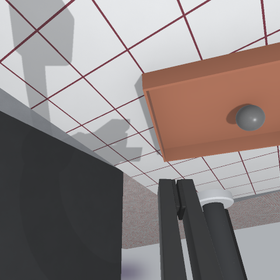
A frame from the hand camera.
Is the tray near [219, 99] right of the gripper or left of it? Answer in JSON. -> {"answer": "right"}
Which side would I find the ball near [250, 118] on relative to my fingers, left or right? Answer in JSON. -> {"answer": "right"}
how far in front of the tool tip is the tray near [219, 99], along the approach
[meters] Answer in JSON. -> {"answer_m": 0.123}
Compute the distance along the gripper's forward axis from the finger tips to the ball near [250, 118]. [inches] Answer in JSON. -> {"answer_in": 4.0}
